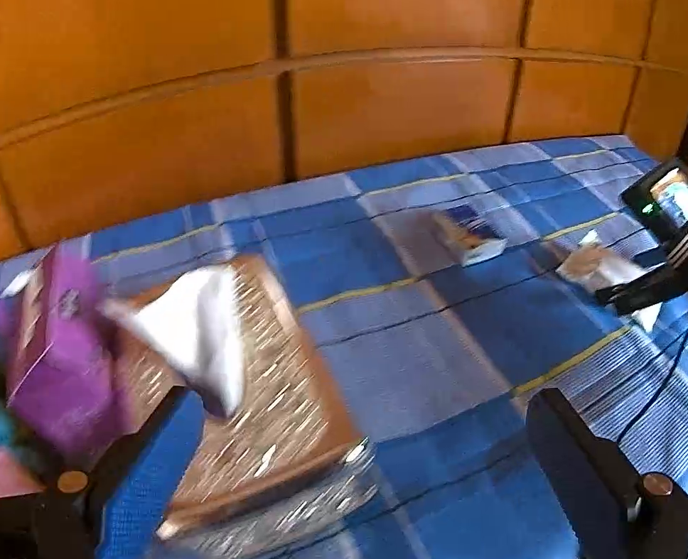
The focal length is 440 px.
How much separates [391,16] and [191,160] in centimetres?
31.7

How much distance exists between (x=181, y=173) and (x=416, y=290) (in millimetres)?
330

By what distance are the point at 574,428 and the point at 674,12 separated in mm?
1088

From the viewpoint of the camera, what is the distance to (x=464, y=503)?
263 mm

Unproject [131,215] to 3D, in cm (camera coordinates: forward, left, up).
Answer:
(52.6, 28.2, 8.2)

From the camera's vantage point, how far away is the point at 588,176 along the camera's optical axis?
0.617 m

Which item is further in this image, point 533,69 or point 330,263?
point 533,69

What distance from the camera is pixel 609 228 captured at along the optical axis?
0.515 m

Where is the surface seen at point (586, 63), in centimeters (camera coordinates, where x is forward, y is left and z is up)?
(65.7, -45.2, 40.6)

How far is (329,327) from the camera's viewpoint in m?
0.389

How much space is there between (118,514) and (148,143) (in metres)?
0.500

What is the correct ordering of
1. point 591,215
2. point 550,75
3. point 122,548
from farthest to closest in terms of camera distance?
point 550,75, point 591,215, point 122,548

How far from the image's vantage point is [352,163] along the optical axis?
621 mm

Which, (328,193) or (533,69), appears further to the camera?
(533,69)

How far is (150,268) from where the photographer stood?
1.445 feet

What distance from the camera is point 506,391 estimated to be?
33.8cm

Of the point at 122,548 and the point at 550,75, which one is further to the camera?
the point at 550,75

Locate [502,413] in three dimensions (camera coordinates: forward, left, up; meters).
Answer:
(0.322, -0.125, -0.108)

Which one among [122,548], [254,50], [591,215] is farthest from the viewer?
[591,215]

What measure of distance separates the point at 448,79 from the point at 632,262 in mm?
368

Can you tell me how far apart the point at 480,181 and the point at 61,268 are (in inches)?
20.69

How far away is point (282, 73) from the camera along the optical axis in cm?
49.3

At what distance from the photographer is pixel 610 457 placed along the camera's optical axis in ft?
0.246
